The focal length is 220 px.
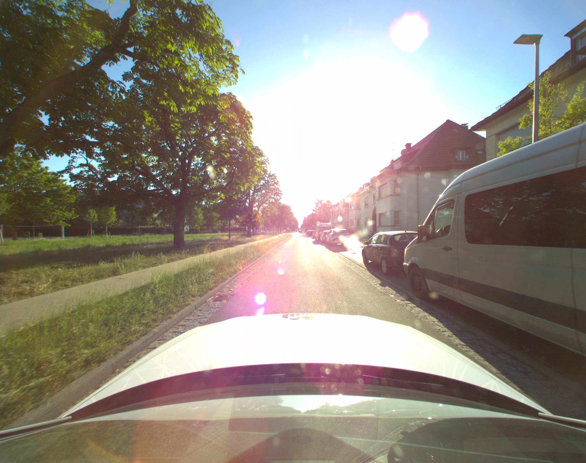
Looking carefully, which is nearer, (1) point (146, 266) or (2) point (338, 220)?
(1) point (146, 266)

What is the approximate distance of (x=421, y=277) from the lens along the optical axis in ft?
15.7

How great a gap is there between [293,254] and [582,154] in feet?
40.5

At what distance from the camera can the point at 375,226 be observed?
2726cm

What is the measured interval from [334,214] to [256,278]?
5450 centimetres

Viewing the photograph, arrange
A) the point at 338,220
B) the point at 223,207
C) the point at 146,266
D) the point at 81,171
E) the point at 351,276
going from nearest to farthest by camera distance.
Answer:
the point at 351,276, the point at 146,266, the point at 81,171, the point at 223,207, the point at 338,220

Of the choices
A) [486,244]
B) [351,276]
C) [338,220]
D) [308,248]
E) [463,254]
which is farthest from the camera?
[338,220]

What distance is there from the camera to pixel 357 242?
83.8 ft

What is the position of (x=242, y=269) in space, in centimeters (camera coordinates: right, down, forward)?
(-212, 150, 843)

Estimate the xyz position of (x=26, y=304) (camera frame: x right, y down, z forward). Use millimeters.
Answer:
(-5304, 1433, 4299)

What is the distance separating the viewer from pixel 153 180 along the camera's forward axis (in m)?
12.3

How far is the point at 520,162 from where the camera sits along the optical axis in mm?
2698

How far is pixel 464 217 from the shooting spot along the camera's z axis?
3530 mm

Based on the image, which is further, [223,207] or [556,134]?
[223,207]

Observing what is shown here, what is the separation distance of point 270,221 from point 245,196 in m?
27.3

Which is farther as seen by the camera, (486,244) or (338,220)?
(338,220)

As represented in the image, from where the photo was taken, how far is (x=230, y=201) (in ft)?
82.5

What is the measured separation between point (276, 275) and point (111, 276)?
5.15 metres

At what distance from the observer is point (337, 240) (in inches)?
781

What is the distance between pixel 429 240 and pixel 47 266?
1055 cm

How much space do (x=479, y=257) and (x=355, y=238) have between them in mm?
25336

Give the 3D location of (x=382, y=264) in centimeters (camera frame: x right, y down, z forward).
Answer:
(304, 120, 777)

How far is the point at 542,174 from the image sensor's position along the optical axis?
2.42m
